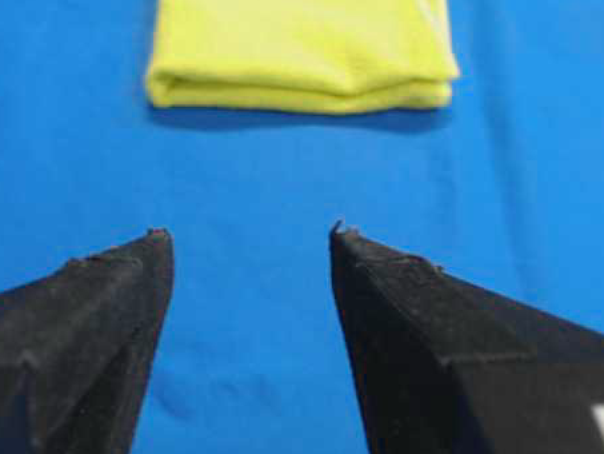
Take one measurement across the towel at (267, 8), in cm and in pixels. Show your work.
Real size ≈ 14.6 cm
Endpoints: (159, 8), (446, 8)
Size in pixels = 446 − 159 = 287 px
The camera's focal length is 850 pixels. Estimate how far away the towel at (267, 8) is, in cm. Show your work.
Distance = focal length × real size ÷ size in pixels = 850 × 14.6 ÷ 287 = 43.2 cm
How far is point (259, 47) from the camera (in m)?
0.414
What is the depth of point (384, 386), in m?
0.132
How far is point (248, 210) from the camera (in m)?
0.381
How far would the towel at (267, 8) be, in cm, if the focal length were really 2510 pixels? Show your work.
Distance = focal length × real size ÷ size in pixels = 2510 × 14.6 ÷ 287 = 127.7 cm
